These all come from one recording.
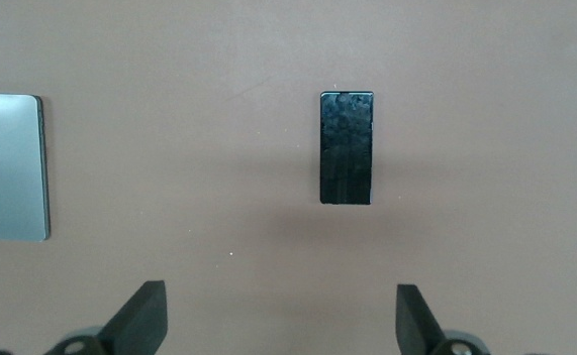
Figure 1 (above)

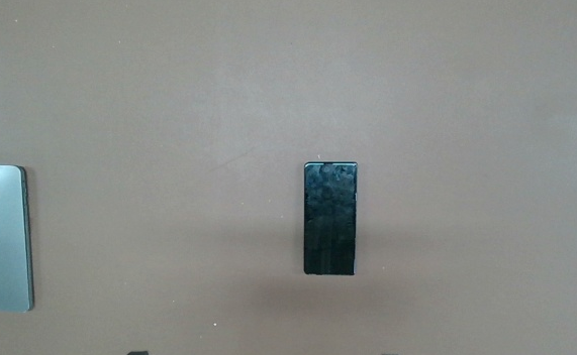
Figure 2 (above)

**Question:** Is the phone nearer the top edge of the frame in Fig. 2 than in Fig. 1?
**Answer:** No

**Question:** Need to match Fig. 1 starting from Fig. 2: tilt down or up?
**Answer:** Down

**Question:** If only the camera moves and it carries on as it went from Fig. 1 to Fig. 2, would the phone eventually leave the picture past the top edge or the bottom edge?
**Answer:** The bottom edge

